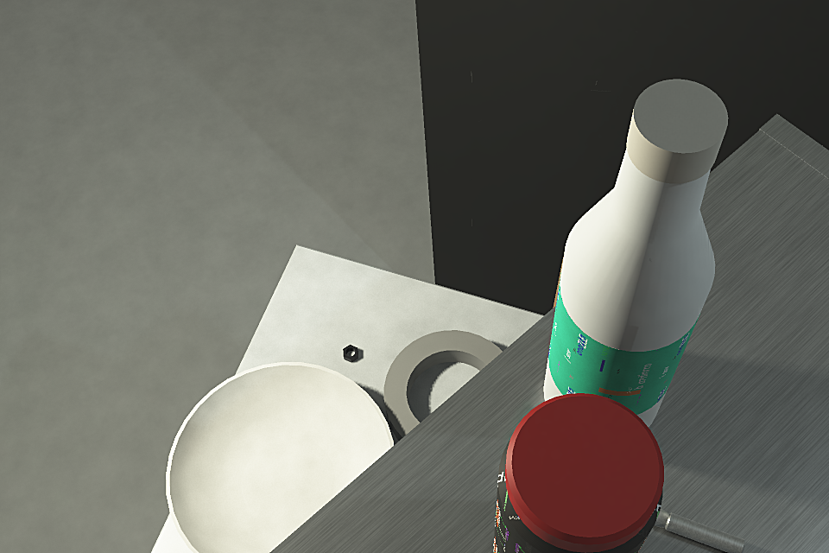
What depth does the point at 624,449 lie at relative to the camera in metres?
0.356

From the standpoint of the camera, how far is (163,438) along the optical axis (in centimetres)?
174.4

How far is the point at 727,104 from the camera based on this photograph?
43.93 inches

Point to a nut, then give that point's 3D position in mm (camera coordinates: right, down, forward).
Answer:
(349, 349), at (-58, 65, 891)

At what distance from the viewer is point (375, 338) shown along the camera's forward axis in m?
0.899

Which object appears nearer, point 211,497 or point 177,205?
point 211,497

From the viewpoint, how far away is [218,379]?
70.60 inches

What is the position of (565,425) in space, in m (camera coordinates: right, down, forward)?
(0.054, 0.053, 0.361)

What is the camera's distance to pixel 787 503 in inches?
19.40

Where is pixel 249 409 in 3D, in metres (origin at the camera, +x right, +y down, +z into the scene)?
(-0.140, 0.112, 0.854)

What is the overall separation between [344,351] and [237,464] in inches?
5.25

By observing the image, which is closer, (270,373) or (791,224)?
(791,224)

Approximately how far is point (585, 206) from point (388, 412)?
634 mm

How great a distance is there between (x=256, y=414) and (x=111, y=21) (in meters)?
1.625

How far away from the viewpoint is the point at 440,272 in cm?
168.9

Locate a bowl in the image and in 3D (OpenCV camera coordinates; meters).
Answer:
(268, 455), at (-0.122, 0.151, 0.846)

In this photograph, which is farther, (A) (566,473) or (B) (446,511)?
(B) (446,511)

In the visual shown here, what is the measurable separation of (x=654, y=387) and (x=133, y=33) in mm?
1988

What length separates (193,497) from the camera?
81.3cm
